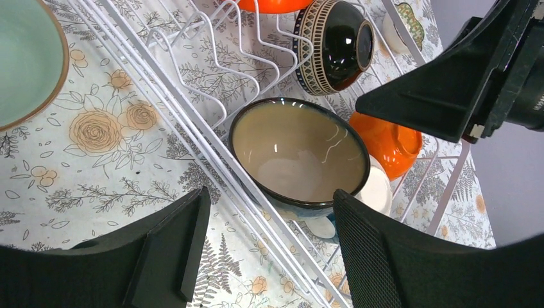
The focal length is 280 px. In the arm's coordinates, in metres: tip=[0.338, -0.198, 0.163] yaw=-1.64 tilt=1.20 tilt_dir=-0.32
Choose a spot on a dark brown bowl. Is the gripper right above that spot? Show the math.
Dark brown bowl: at (333, 45)
Going straight down, the gripper lands at: (188, 207)
Error right in the picture ≈ 0.106 m
Error up in the picture ≈ 0.164 m
Picture right, in the arm's axes = (cos(yaw), sin(yaw)) = (cos(-1.64), sin(-1.64)) = (-0.069, -0.998)
Picture up, in the arm's axes = (-sin(yaw), cos(yaw)) = (0.998, -0.069)
Move = error right × picture right + error up × picture up = 0.106 × (-0.069, -0.998) + 0.164 × (0.998, -0.069) = (0.156, -0.117) m
Goal = tip + move = (0.338, -0.198) + (0.156, -0.117) = (0.494, -0.315) m
Distance to move = √(0.156² + (-0.117)²) = 0.195 m
Lined up (within 0.02 m)? 0.195 ≥ 0.02, so no
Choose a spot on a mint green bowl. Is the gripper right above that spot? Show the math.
Mint green bowl: at (25, 58)
Going straight down, the gripper lands at: (188, 207)
Error right in the picture ≈ -0.142 m
Error up in the picture ≈ 0.112 m
Picture right, in the arm's axes = (cos(yaw), sin(yaw)) = (cos(-1.64), sin(-1.64)) = (-0.069, -0.998)
Picture up, in the arm's axes = (-sin(yaw), cos(yaw)) = (0.998, -0.069)
Move = error right × picture right + error up × picture up = -0.142 × (-0.069, -0.998) + 0.112 × (0.998, -0.069) = (0.122, 0.134) m
Goal = tip + move = (0.338, -0.198) + (0.122, 0.134) = (0.460, -0.064) m
Distance to move = √(0.122² + 0.134²) = 0.181 m
Lined up (within 0.02 m)? 0.181 ≥ 0.02, so no
